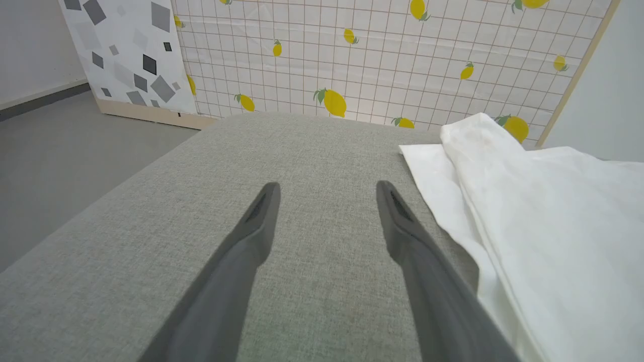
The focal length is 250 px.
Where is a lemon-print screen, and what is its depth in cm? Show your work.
Location: (377, 60)
Edge pixels: (186, 73), (580, 73)
Apparent span = 580 - 186 = 394 px
True span ≈ 127.8 cm
Depth = focal length * true span / apparent span = 250 * 127.8 / 394 = 81.1 cm
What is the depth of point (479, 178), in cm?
22.5
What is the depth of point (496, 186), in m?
0.215
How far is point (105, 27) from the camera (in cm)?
91.1
